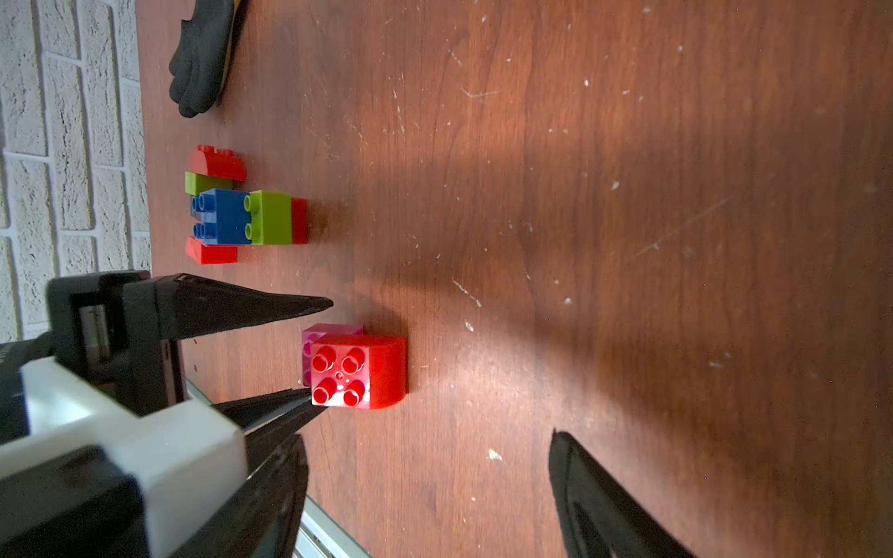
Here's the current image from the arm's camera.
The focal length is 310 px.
- Should the camera swing left or right to bring the lime green brick @ (268,206) toward the centre of the view?
(1) right (2) left
- (2) left
- Reading the picture as a north-up map, is the lime green brick @ (268,206) further south than the translucent red lego brick @ (358,365)?
(1) yes (2) no
- (2) no
